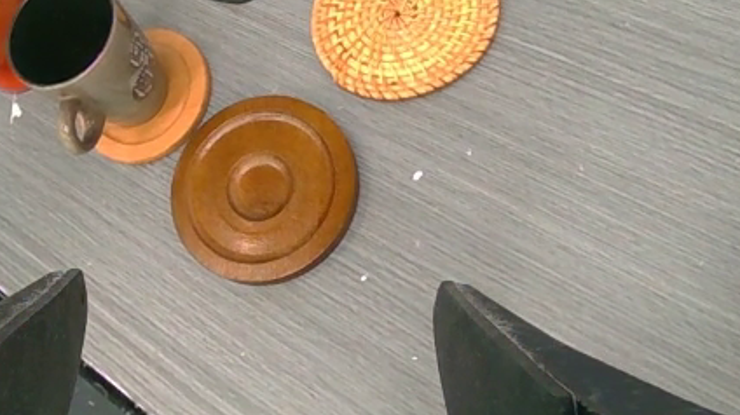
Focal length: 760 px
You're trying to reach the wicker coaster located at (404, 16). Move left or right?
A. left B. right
B. right
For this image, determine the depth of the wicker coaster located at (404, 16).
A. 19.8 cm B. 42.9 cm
B. 42.9 cm
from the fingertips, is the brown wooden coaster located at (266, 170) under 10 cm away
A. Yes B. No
B. No
